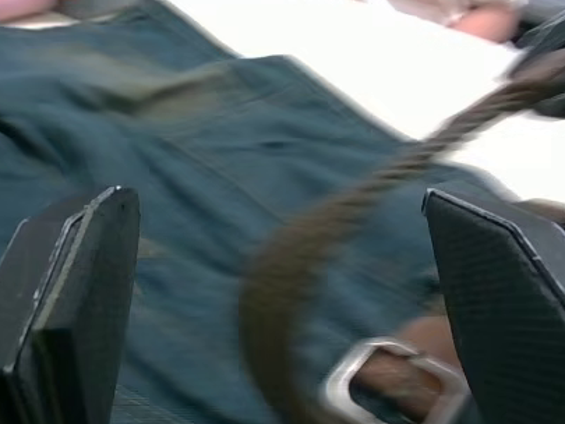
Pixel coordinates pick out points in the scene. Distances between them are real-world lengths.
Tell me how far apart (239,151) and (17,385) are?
311mm

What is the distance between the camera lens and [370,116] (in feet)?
1.492

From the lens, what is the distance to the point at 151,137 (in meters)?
0.343

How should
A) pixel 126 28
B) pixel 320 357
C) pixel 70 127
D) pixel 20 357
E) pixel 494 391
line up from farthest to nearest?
pixel 126 28 → pixel 70 127 → pixel 320 357 → pixel 494 391 → pixel 20 357

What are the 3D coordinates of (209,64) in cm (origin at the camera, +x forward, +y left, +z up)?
(43.0, 5.8, 11.6)

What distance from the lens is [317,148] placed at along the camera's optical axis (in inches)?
14.83

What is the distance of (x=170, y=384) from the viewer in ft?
0.662

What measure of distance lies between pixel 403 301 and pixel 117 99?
0.740ft

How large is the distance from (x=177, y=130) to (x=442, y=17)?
0.751 meters

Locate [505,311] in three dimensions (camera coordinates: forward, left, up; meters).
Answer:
(0.073, -0.028, -0.013)

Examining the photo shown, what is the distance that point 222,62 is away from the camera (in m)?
0.440

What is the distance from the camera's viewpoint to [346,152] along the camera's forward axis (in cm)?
37.7

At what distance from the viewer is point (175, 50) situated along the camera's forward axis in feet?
1.572

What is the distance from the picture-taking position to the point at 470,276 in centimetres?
8.3

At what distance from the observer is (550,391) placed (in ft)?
0.212

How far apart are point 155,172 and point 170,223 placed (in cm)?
4.7

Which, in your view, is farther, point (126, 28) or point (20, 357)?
point (126, 28)

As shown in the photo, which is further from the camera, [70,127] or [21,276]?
[70,127]

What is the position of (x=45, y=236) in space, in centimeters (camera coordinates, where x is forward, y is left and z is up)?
(6.8, 3.0, -0.3)

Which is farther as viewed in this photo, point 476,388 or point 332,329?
point 332,329

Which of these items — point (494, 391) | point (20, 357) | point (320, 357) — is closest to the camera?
point (20, 357)

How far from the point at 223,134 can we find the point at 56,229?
0.304 m

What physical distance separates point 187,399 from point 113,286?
0.138m
